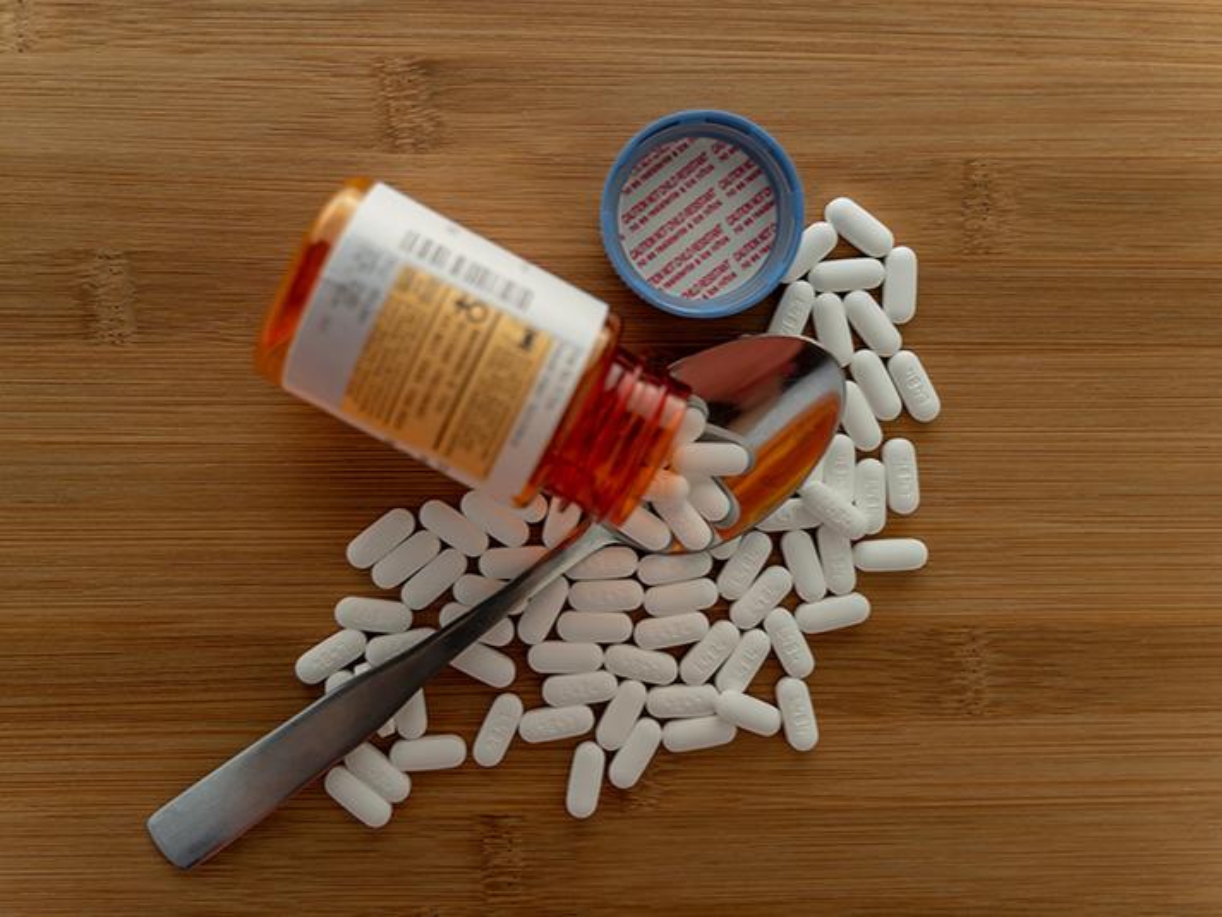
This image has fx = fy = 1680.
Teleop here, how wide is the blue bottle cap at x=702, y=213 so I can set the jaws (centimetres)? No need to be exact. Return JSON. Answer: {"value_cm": 4}
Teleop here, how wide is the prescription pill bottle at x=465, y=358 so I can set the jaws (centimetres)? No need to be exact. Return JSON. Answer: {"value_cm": 4}
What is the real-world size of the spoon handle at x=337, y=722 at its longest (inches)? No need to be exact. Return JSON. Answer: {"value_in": 4}
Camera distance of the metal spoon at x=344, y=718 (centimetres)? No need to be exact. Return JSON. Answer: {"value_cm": 34}
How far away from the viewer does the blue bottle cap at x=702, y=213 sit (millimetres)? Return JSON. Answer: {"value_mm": 338}
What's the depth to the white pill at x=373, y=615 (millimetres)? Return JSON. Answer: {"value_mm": 341}
